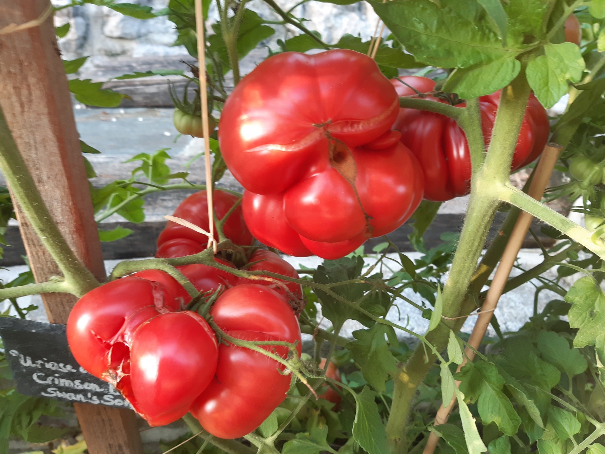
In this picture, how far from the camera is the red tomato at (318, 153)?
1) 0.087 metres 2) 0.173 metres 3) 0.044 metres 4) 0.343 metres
4)
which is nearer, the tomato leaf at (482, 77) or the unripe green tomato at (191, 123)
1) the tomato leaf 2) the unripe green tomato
1)
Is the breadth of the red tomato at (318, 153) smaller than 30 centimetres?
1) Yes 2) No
1)
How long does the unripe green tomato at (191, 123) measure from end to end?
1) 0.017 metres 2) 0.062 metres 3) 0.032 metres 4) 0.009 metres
3)
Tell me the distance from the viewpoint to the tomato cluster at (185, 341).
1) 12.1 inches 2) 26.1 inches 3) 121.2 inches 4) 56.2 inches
1)
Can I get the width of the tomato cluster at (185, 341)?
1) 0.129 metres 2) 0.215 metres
1)
